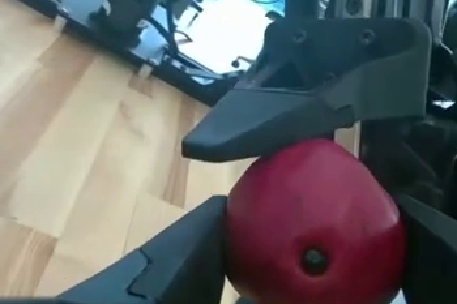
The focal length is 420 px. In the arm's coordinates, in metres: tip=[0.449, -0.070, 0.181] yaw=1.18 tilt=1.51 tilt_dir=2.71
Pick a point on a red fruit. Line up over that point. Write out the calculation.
Red fruit: at (312, 234)
Where the gripper would land: below the image
Gap right in the image ~ -0.007 m
Gap up in the image ~ -0.020 m, ignoring height (the point only appears above the landing spot because of the viewpoint)
Image right, in the arm's axes = (cos(yaw), sin(yaw)) = (cos(1.18), sin(1.18)) = (0.381, 0.925)
Image up, in the arm's axes = (-sin(yaw), cos(yaw)) = (-0.925, 0.381)
Move = gap right * image right + gap up * image up = -0.007 * (0.381, 0.925) + (-0.020) * (-0.925, 0.381) = (0.016, -0.014) m
Target = tip + move = (0.449, -0.070) + (0.016, -0.014) = (0.465, -0.084) m
Distance to move = sqrt(0.016**2 + (-0.014)**2) = 0.021 m
Already lined up (within 0.02 m)? 0.021 >= 0.02, so no
